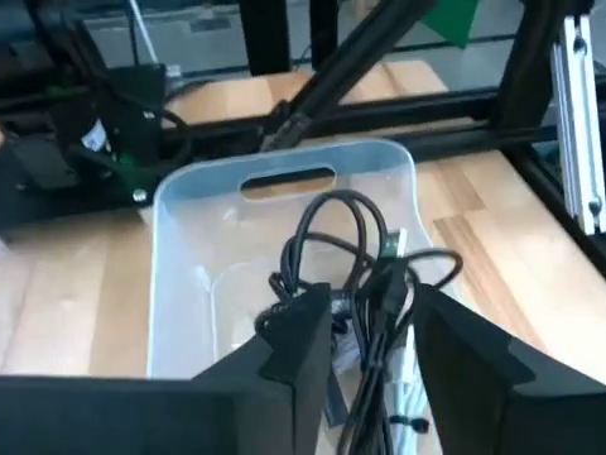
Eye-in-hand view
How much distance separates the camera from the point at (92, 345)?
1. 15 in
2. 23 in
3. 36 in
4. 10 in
4. 10 in

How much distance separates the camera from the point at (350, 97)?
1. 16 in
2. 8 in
1. 16 in

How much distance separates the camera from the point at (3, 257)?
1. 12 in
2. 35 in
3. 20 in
1. 12 in

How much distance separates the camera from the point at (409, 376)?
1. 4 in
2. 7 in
2. 7 in

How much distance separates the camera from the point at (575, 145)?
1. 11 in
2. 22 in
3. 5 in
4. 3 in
1. 11 in

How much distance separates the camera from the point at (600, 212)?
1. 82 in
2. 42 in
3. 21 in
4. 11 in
4. 11 in

